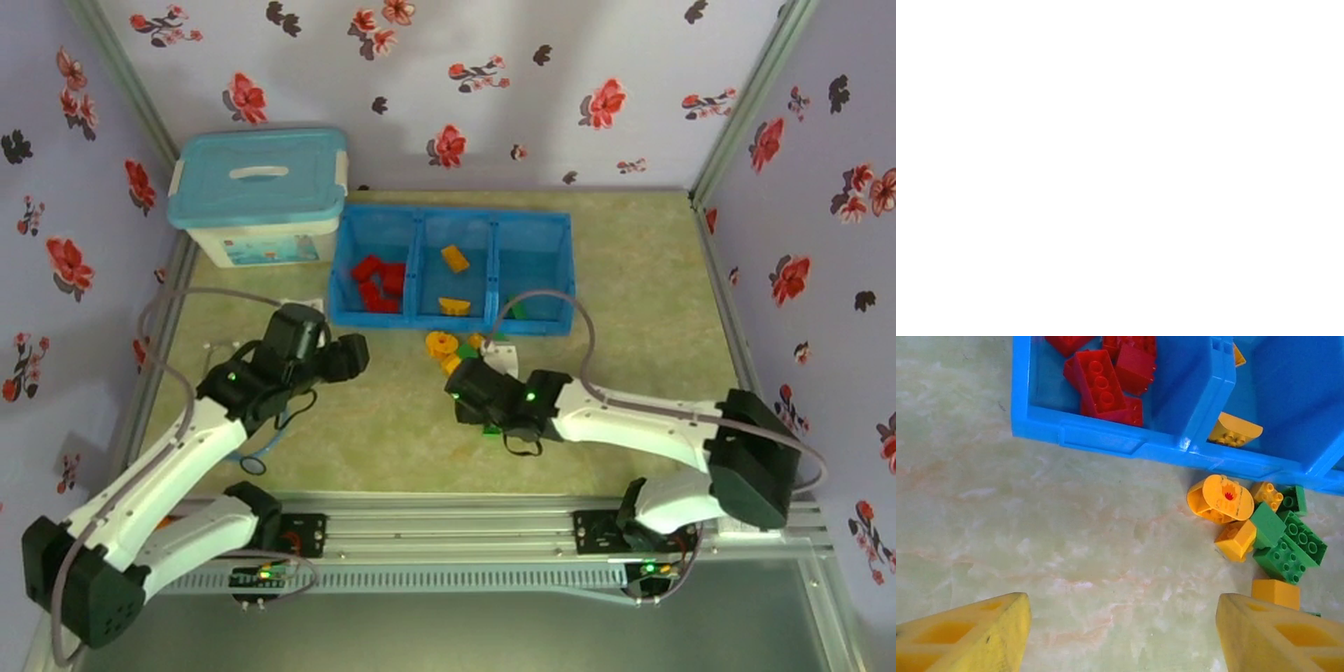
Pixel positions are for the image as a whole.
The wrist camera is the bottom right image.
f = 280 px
Measure how far the red container at (1106, 381) is from the gripper's fingertips. Report lengths in m. Just the number. -> 0.208
